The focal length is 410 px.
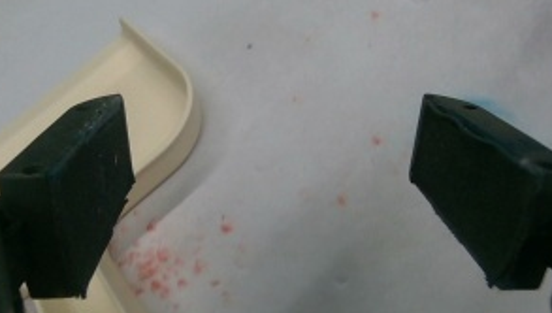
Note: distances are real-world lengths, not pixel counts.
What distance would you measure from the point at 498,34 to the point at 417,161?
0.109 metres

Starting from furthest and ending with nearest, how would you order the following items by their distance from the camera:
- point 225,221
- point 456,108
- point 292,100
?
point 292,100 → point 225,221 → point 456,108

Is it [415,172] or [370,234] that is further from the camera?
[370,234]

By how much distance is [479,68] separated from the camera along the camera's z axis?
0.173 m

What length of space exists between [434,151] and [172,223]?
106mm

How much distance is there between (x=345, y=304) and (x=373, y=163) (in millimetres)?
54

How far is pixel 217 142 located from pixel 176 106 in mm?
32

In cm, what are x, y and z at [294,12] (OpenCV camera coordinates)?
(1.0, -7.5, 21.3)

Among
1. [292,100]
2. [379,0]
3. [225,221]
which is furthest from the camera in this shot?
[379,0]

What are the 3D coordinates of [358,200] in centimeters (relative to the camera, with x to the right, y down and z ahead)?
(3.0, 1.6, 15.5)

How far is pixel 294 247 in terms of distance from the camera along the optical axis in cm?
15.0

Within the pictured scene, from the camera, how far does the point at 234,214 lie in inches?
6.35

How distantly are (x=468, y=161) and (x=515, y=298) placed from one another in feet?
0.221

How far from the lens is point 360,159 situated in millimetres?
163

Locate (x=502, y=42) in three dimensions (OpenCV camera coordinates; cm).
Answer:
(9.5, -4.8, 17.7)

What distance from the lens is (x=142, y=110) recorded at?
0.649 feet

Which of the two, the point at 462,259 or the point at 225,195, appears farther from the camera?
the point at 225,195

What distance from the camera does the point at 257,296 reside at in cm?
14.4

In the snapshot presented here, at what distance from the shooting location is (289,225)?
155 millimetres

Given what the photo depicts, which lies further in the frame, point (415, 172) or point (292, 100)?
point (292, 100)

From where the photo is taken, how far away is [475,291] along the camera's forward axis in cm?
13.3

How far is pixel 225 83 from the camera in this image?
19.7cm

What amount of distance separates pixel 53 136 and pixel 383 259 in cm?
11.0
